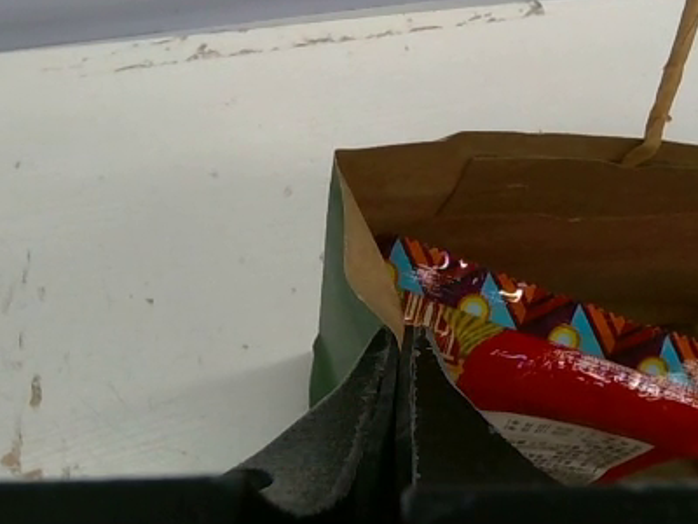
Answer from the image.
Operator: What's the camera depth reading for pixel <21, 289> (millimetres)? Just the number.
Robot: 384
Operator: depth from camera for pixel <531, 339>
Measure in millimetres. Just the number.
Robot: 185
Operator: From this vantage point, how far off is the candy bag at <660, 402> (millimetres)? Just the number.
Robot: 186
Operator: Which is the more faraway one, pixel <601, 385> or pixel <49, 41>?
Robot: pixel <49, 41>
Operator: Please determine how far apart pixel <601, 385> and the candy bag at <660, 402> are. Measure in millimetres. Just the number.
Robot: 19
Operator: Let me know the depth of pixel <159, 271>. Measure in millimetres. Just the number.
Robot: 392
Operator: Could you work out the distance between pixel <430, 179> and pixel <49, 41> (millimetres)? Just the number.
Robot: 348
